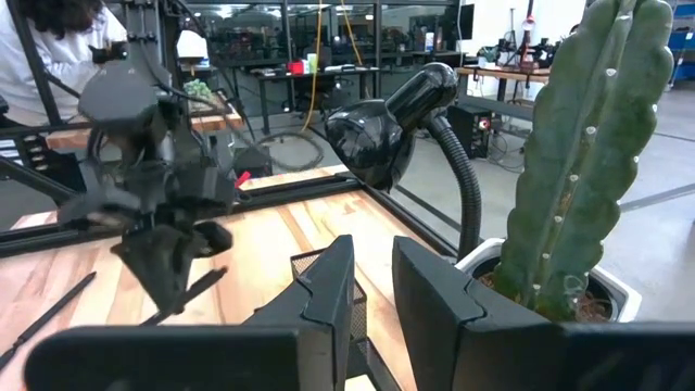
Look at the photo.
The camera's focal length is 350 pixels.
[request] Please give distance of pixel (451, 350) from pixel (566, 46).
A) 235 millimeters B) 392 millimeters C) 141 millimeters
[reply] A
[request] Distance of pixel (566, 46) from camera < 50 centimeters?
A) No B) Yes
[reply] B
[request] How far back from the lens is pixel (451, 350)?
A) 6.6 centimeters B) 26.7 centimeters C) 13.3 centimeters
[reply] A
